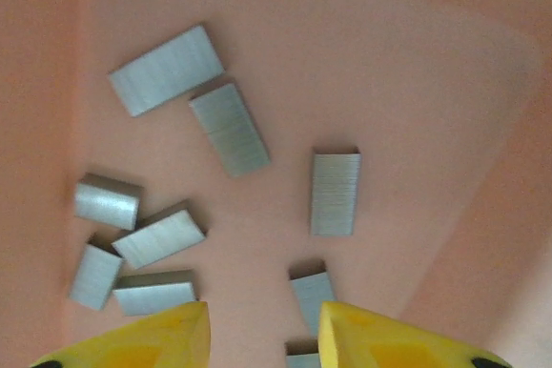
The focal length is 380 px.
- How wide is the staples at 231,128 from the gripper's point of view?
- 0.012 m.
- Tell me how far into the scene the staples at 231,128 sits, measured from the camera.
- 0.097 m.
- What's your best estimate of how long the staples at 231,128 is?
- 0.024 m.
